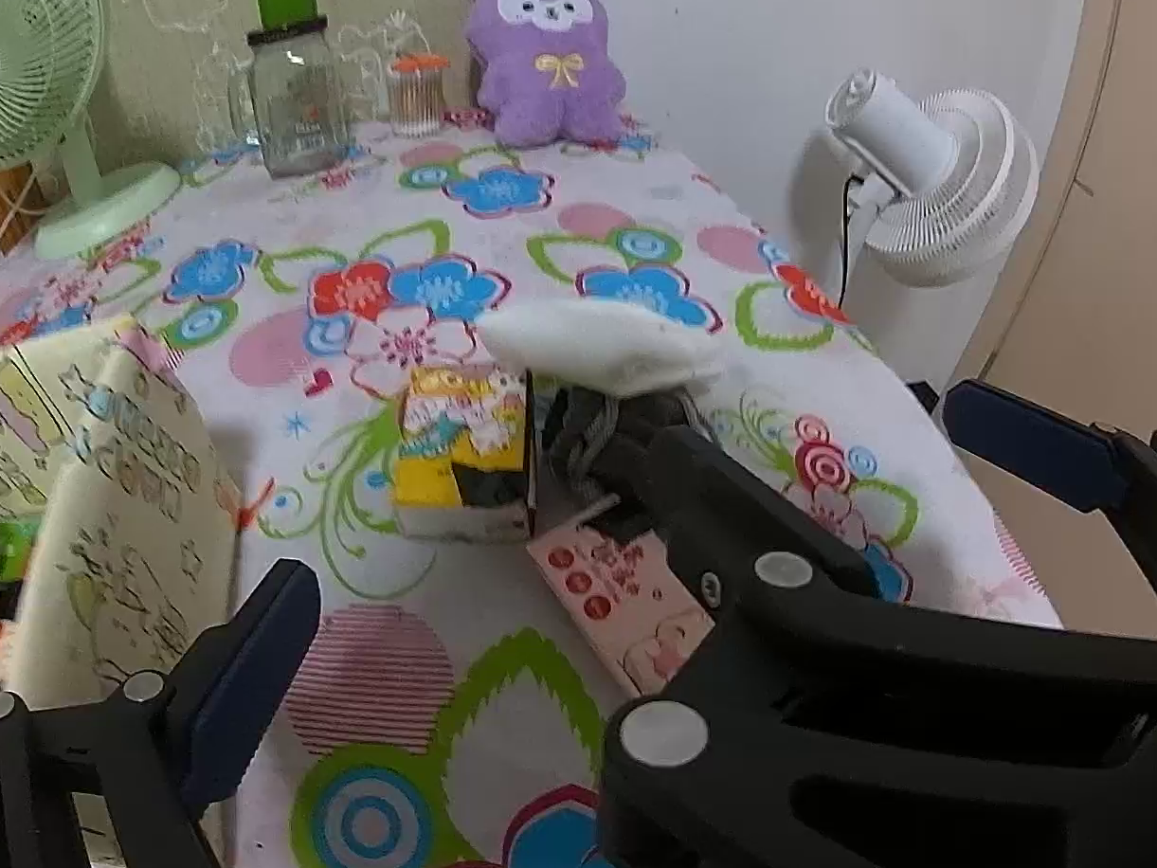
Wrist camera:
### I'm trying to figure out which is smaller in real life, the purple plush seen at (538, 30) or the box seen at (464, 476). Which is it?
the box

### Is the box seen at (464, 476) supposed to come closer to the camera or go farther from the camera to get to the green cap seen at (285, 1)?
farther

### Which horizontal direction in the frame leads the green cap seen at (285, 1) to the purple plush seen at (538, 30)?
right

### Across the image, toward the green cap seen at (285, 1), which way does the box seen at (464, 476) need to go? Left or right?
left

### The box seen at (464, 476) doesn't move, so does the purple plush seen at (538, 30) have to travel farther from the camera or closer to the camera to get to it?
closer

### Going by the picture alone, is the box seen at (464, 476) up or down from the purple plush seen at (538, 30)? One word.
down

